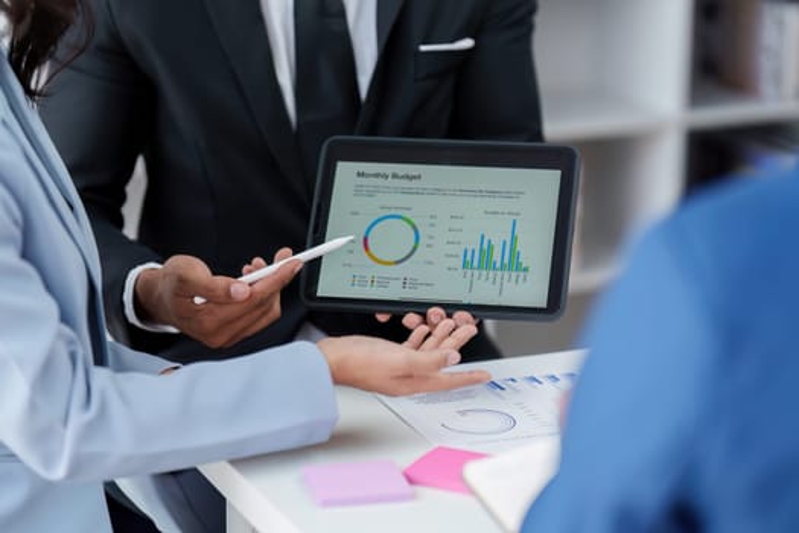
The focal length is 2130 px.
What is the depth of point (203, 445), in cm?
177.6
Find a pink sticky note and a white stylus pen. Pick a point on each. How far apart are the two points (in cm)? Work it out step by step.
Pink sticky note: pixel (356, 483), depth ≈ 178.1 cm
White stylus pen: pixel (292, 258), depth ≈ 198.5 cm
Gap in the image plane ≈ 19.9 cm
Depth gap = 198.5 − 178.1 = 20.4 cm
Distance = √(gap in the image plane² + depth gap²) = √(19.9² + 20.4²) = 28.5 cm
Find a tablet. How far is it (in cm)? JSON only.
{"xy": [442, 226], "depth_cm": 203.4}
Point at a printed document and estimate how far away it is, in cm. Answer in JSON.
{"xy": [487, 411], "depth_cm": 195.7}
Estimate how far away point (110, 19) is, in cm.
232.0
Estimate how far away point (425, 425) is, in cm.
192.1
